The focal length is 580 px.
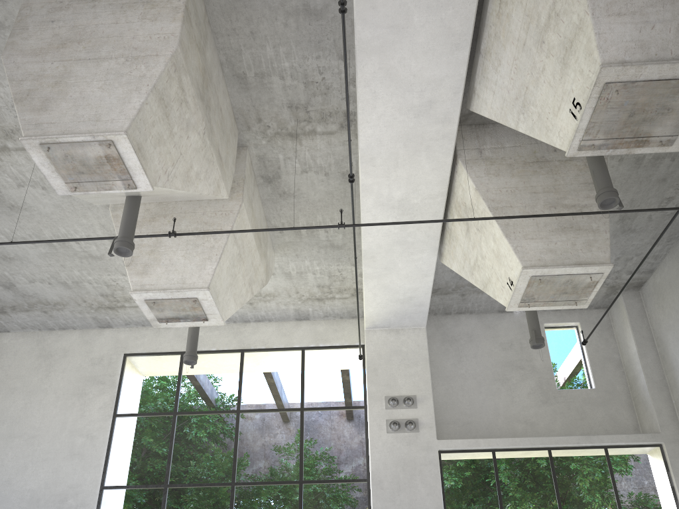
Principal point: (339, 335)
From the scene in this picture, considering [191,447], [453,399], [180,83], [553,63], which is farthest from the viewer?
[191,447]

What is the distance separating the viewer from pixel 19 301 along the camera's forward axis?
13.6 meters

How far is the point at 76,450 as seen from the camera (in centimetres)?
1329

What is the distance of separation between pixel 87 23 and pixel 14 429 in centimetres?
1031

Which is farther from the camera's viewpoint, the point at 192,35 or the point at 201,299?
the point at 201,299

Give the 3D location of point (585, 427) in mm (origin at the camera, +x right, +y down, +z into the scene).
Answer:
(5442, 2032, 12901)

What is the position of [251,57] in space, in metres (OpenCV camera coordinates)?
(-1.21, -3.85, 8.05)

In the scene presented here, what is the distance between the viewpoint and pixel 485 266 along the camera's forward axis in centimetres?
910

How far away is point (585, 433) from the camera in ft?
42.1

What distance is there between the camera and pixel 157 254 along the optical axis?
8.55 metres

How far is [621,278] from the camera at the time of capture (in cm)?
1310

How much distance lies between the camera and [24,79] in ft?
19.9

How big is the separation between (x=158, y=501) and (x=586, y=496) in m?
21.1

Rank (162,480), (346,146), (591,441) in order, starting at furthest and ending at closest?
(162,480)
(591,441)
(346,146)

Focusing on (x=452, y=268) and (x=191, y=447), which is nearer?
(x=452, y=268)

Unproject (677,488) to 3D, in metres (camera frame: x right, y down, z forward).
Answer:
(6.62, 3.01, 11.41)

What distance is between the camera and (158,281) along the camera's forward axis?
8322mm

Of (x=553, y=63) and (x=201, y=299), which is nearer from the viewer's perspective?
(x=553, y=63)

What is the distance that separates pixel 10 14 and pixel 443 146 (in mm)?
6000

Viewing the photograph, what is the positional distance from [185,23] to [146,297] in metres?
3.61

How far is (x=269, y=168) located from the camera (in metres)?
9.93

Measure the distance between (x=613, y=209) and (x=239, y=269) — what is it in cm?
709

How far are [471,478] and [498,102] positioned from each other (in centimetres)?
2537
